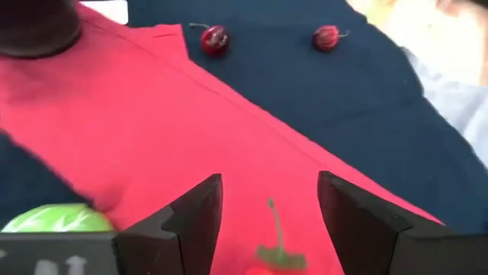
Q1. Should the gripper go up or down in the frame to approach the red cherry at pixel 325,37?
A1. up

Q2. is the robot's gripper to the right of the small red stemmed strawberry at pixel 284,263? Answer yes or no.
A2. No.

Q3. Up or down: which image direction moves the gripper toward the small red stemmed strawberry at pixel 284,263?
A3. down

Q4. So in this frame, is the gripper off to the left or the right of the red cherry at pixel 325,37?
A4. left

